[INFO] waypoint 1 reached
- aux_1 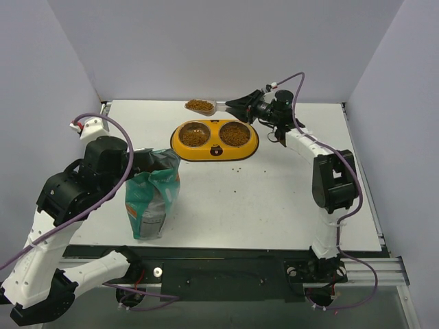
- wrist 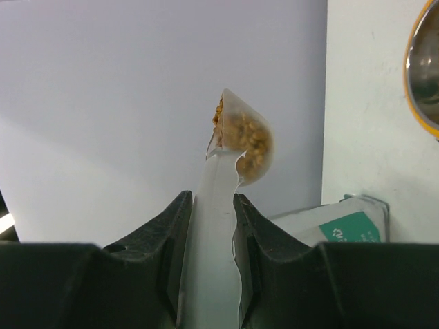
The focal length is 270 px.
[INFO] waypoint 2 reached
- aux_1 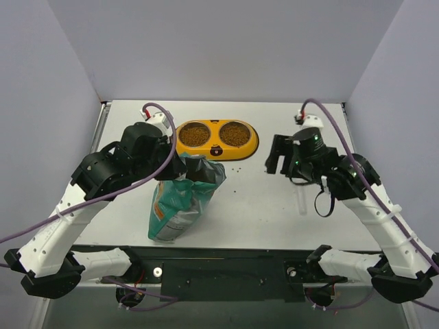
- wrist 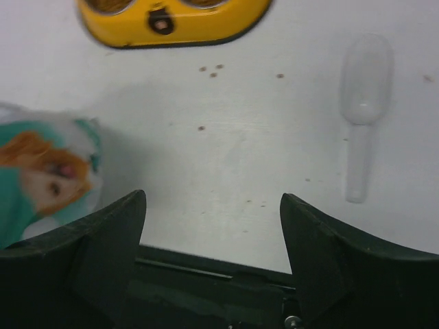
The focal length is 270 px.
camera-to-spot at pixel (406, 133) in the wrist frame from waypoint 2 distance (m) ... 0.386
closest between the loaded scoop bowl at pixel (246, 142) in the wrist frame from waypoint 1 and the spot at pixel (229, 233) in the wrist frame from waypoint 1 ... spot at pixel (229, 233) in the wrist frame from waypoint 1
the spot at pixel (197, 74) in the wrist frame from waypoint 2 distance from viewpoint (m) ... 0.462
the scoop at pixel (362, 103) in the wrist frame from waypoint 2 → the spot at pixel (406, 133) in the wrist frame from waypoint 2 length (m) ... 0.074
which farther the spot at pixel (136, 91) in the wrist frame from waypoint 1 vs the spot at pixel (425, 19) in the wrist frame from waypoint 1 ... spot at pixel (136, 91) in the wrist frame from waypoint 1
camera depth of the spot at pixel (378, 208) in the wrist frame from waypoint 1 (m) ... 0.455
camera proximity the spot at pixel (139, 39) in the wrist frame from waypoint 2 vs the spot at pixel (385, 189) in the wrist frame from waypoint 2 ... spot at pixel (385, 189) in the wrist frame from waypoint 2
